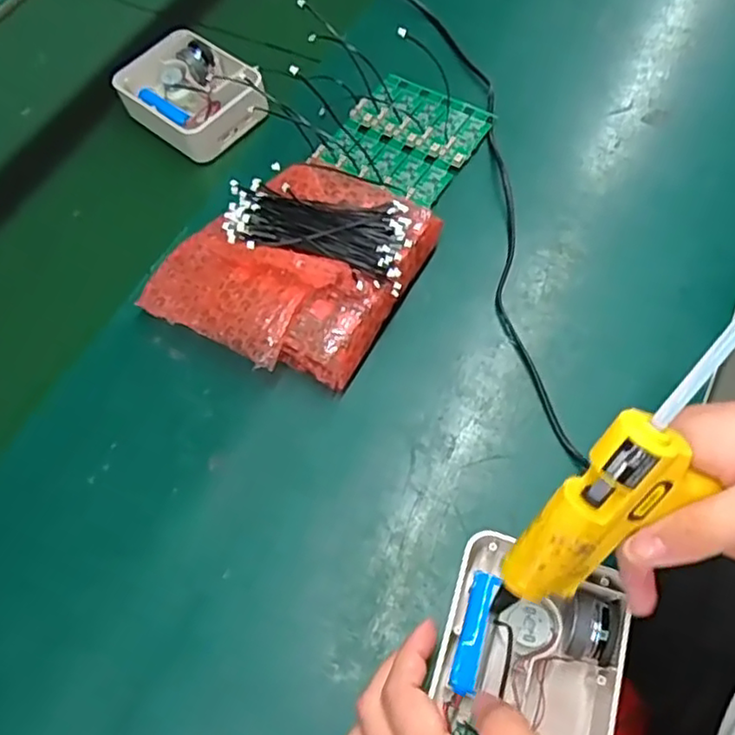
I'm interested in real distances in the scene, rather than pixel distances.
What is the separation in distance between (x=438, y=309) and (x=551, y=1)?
0.388 m

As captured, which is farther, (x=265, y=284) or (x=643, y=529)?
(x=265, y=284)

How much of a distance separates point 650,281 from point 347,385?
0.849ft

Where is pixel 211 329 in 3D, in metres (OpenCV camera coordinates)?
(-0.119, -0.029, 0.486)

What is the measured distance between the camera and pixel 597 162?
57.1cm

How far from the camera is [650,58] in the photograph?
619 mm

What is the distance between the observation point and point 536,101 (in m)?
0.592

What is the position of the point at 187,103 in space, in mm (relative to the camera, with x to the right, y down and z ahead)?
(-178, -261, 630)

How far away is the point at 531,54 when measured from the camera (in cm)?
61.4

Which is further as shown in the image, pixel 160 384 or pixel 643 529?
pixel 160 384

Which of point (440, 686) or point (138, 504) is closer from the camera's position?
point (440, 686)

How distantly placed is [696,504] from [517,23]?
0.548 metres

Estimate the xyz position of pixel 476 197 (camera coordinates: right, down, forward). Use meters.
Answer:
(0.094, -0.148, 0.554)

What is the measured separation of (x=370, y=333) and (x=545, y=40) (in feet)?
1.256

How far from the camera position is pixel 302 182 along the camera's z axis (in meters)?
0.522

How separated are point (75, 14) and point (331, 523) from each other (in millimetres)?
690

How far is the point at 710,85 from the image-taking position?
0.608 metres

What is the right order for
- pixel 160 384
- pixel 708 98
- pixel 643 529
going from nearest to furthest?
1. pixel 643 529
2. pixel 160 384
3. pixel 708 98

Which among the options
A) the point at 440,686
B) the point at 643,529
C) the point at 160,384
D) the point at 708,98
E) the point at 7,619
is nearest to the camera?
the point at 643,529

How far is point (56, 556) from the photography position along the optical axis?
17.44 inches

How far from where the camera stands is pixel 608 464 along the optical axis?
11.57 inches

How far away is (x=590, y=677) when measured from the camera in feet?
1.226

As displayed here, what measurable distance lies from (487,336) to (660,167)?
0.774ft
